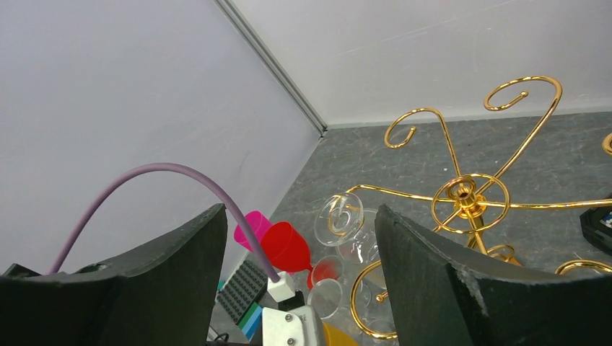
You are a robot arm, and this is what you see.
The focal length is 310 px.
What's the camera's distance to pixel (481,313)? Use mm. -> It's about 61 millimeters away.
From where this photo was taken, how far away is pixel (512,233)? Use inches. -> The camera is 20.2 inches from pixel (512,233).
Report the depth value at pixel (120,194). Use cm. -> About 75.3 centimeters.
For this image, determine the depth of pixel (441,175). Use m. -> Its depth is about 0.675 meters.
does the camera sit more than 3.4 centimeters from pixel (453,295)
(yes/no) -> yes
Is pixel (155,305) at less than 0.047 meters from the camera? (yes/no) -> no
